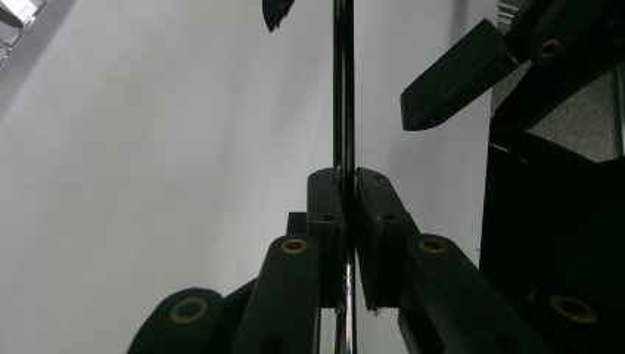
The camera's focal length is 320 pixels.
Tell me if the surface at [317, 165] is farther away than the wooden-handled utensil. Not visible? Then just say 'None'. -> None
what depth is the surface at [388, 75] at -> 9.0 in
Where in the image do you see a thin black rod, and how far from the camera (in inches)? Not visible? Then just say 'None'. -> [342, 89], 3.6 in
